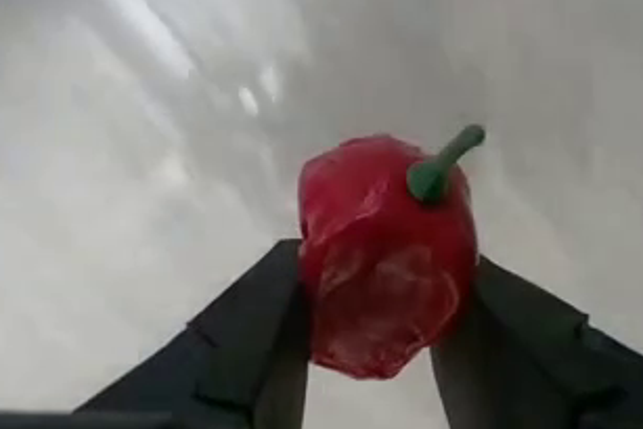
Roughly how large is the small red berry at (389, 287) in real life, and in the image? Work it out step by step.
Physical size ≈ 3.4 cm
Endpoints: (384, 136), (392, 375)
Size in the image = √((392 - 384)² + (375 - 136)²) = 239 px
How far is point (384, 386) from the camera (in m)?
0.179
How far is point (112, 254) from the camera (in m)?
0.177
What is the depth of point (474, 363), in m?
0.089
